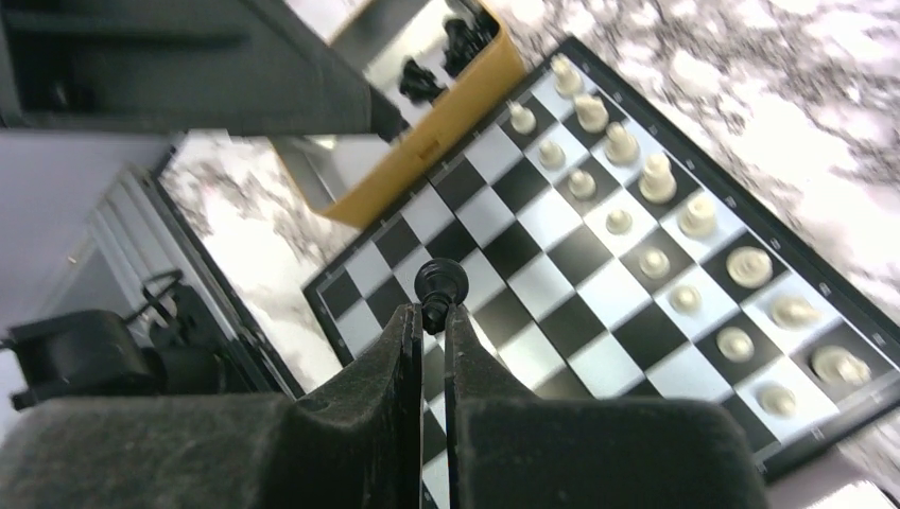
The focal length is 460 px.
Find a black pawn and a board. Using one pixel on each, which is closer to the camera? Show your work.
Black pawn: at (442, 281), depth ≈ 16.8 cm
Board: at (576, 320), depth ≈ 28.4 cm
Compare the depths: 16.8 < 28.4
Answer: black pawn
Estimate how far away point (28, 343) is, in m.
0.30
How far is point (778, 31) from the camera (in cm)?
27.5
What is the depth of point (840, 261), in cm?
24.7
